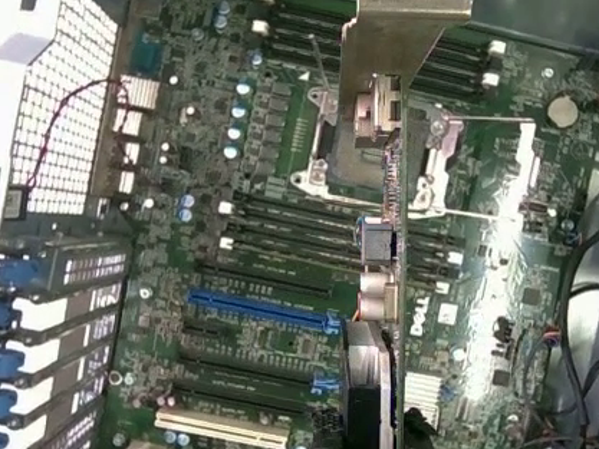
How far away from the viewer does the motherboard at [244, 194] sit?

About 36.5 cm from the camera.

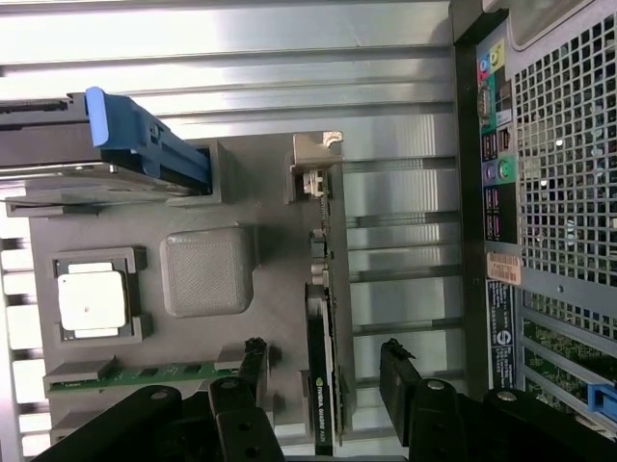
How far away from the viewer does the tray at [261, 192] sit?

About 26.4 cm from the camera.

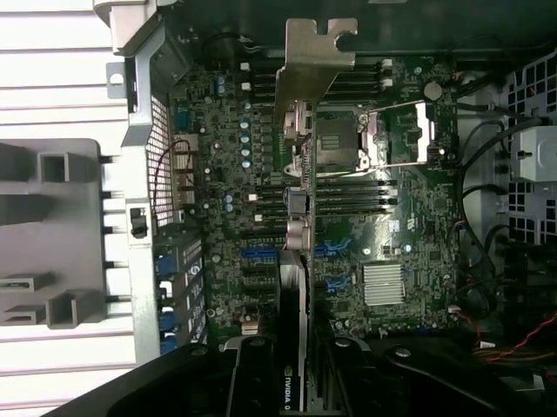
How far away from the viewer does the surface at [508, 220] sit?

About 38.9 cm from the camera.

